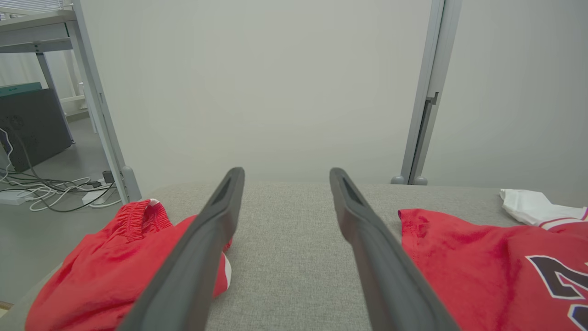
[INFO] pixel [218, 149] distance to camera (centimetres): 75.0
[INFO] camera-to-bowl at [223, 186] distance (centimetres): No bowl visible
